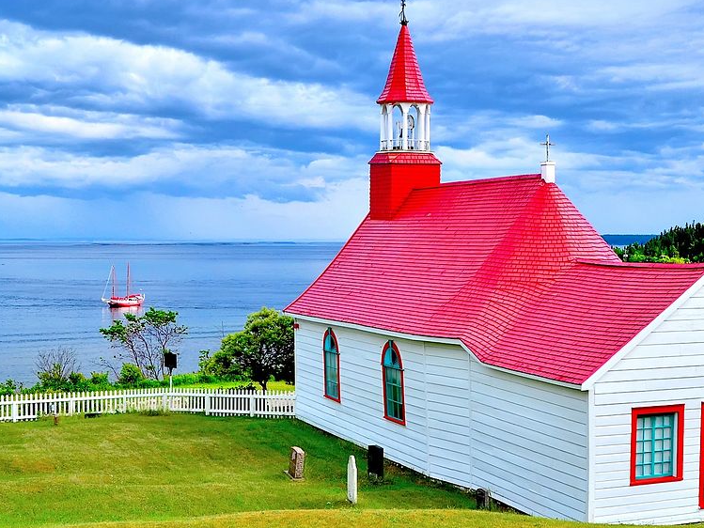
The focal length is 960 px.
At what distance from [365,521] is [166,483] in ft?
28.6

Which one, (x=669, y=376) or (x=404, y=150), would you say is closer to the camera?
(x=669, y=376)

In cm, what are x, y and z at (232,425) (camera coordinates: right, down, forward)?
(-401, 543, 3250)

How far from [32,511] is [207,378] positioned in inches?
1151

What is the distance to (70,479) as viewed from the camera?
23.4 m

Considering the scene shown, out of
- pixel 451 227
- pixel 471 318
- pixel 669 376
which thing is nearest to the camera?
pixel 669 376

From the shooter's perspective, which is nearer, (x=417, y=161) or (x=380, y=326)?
(x=380, y=326)

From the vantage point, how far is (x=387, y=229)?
103 ft

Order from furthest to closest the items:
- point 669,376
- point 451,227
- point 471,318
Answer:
point 451,227 → point 471,318 → point 669,376

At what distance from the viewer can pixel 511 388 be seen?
20476mm

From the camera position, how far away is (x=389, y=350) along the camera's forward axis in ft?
84.3

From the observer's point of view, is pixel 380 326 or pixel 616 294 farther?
pixel 380 326

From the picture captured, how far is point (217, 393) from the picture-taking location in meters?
35.0

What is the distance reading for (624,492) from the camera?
18.2 meters

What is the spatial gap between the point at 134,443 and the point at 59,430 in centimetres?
357

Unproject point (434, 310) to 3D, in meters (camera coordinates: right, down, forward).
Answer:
(2.11, 1.19, 24.36)

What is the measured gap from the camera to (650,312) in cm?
1855

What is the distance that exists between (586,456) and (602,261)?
727cm

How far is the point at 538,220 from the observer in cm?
2427

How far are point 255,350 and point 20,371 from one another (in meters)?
35.8

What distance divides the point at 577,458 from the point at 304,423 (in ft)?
50.5

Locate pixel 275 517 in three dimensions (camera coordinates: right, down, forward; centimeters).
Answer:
(-130, 434, 1653)

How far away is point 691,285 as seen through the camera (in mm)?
18561
